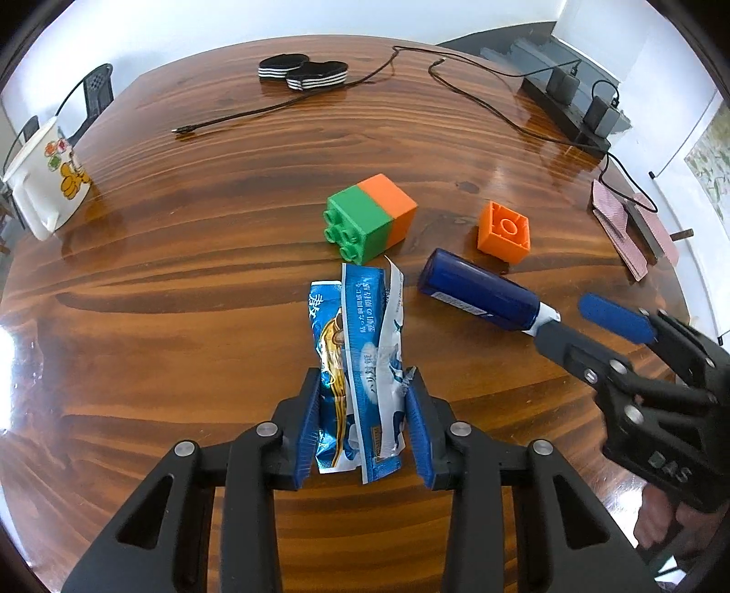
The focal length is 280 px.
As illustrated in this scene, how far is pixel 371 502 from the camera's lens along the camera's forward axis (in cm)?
11.2

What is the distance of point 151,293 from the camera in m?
0.140

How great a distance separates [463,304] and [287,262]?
0.331 feet

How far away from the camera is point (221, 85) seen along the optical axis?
0.252m

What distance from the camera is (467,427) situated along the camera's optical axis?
0.252ft

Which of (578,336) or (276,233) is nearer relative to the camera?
(578,336)

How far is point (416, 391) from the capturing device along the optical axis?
98 millimetres

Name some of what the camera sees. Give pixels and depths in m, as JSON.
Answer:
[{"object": "brown wooden bench", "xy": [182, 297], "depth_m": 0.142}, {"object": "blue snack packets", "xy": [360, 360], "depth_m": 0.103}]

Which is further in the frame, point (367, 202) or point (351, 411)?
point (367, 202)

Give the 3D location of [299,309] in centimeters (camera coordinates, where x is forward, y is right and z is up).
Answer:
(14.7, -3.2, -0.2)

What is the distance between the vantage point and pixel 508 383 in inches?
5.57

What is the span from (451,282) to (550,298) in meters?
0.095

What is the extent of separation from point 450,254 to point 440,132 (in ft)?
0.566

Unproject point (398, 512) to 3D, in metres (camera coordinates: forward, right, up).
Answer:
(0.111, 0.019, -0.103)

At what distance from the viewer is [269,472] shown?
0.207 ft

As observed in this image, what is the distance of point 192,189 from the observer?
17.4 cm

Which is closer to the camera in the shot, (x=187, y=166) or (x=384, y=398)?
(x=384, y=398)

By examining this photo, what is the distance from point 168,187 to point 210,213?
0.205 ft
